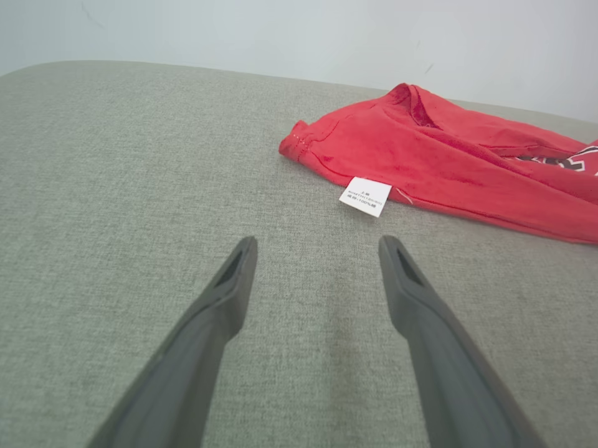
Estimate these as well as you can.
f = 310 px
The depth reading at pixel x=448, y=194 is twenty centimetres.
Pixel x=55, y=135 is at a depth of twenty-three centimetres.
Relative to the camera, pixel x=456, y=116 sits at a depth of twenty-nine centimetres.
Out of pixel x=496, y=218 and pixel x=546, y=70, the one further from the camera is pixel x=546, y=70.
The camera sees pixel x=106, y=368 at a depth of thirteen centimetres.
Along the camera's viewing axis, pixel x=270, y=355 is thirteen centimetres out.
